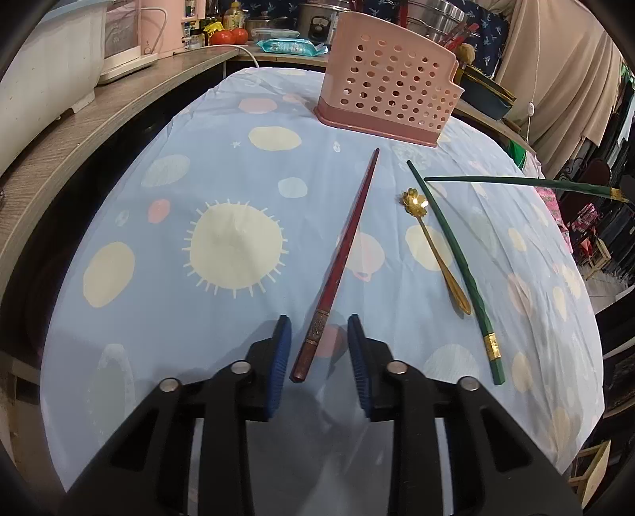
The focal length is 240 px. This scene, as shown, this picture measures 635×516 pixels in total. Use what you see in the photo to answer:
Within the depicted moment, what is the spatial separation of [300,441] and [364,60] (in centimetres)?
32.0

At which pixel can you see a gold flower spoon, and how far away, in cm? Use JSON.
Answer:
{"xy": [435, 248], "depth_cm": 18.0}

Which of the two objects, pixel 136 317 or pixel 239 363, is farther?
pixel 136 317

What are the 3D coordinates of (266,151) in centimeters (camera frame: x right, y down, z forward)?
(-4.8, -9.7, 20.6)

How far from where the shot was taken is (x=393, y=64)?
7.76 inches

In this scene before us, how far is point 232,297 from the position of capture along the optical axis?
126 mm

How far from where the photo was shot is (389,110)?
0.827 ft

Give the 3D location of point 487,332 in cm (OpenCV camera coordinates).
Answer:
(12.3, 5.5, 14.0)

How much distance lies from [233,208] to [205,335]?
8.8cm

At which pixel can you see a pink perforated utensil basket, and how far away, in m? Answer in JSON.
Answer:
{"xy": [387, 89], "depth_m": 0.225}

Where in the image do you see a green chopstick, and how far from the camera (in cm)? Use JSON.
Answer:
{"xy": [457, 258], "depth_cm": 17.9}

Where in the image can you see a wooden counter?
(79, 131)

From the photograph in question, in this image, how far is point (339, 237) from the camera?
0.165 metres

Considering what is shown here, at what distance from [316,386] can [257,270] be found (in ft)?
0.237

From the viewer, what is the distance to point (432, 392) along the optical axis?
64 mm

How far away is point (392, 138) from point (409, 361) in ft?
0.876

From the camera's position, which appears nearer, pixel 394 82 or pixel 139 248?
pixel 139 248

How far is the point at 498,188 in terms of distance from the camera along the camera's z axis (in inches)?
11.15

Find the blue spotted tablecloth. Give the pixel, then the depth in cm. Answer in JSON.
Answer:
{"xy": [234, 167], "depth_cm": 18.6}

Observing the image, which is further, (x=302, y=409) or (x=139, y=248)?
(x=139, y=248)

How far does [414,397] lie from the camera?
0.200 ft

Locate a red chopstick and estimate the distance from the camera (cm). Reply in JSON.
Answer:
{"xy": [341, 254], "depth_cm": 15.6}

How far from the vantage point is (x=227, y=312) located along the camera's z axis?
121 mm
